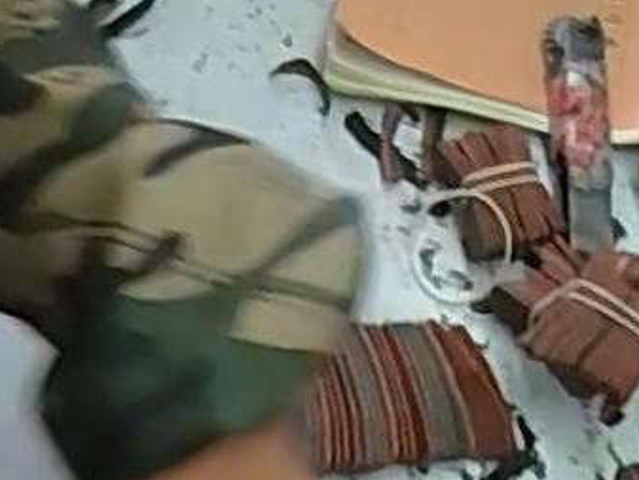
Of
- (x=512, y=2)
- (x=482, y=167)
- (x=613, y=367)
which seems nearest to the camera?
(x=613, y=367)

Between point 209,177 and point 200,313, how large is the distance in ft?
0.133

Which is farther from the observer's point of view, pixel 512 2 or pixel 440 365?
pixel 512 2

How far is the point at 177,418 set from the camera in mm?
303

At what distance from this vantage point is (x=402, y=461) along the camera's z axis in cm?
54.8

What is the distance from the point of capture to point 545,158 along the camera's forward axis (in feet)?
2.142

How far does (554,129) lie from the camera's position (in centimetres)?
64.5

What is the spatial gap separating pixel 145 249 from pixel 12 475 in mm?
280

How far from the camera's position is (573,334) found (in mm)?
545

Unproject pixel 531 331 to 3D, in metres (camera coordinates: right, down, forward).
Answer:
(0.096, 0.041, 0.553)

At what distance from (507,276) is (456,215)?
0.045 metres

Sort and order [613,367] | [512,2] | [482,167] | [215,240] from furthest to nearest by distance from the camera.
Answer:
[512,2], [482,167], [613,367], [215,240]

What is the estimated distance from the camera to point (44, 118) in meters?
0.328

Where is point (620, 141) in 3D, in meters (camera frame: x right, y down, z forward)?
(0.163, -0.054, 0.654)

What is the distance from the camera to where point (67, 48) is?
33.9cm

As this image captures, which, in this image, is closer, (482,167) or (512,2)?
(482,167)

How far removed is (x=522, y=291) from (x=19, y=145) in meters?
0.327

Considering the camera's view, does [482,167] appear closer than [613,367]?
No

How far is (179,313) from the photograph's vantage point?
31.5cm

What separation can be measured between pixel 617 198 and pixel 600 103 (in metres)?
0.052

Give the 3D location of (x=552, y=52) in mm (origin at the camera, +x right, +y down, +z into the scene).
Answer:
(128, -103, 662)

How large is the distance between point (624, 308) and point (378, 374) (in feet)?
0.378

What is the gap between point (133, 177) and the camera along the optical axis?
1.055 feet
